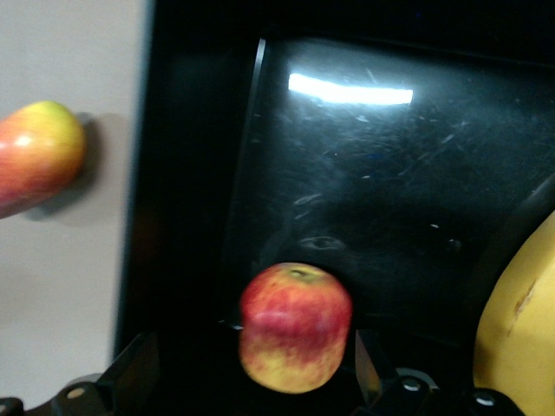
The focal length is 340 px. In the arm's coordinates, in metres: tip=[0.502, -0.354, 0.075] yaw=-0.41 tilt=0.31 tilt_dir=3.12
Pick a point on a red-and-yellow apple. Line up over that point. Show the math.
Red-and-yellow apple: at (295, 325)
Going straight down, the gripper lands at: (271, 318)
Error right in the picture: about 0.013 m
Error up in the picture: about -0.003 m
Picture right, in the arm's axes = (cos(yaw), sin(yaw)) = (cos(-0.41), sin(-0.41)) = (0.917, -0.399)
Picture up, in the arm's axes = (-sin(yaw), cos(yaw)) = (0.399, 0.917)
Move = error right * picture right + error up * picture up = 0.013 * (0.917, -0.399) + (-0.003) * (0.399, 0.917) = (0.011, -0.008) m
New position = tip + move = (0.502, -0.354) + (0.011, -0.008) = (0.513, -0.362) m
Distance to move = sqrt(0.011^2 + (-0.008)^2) = 0.014 m
Lined up before the move (within 0.02 m)? 0.014 < 0.02, so yes
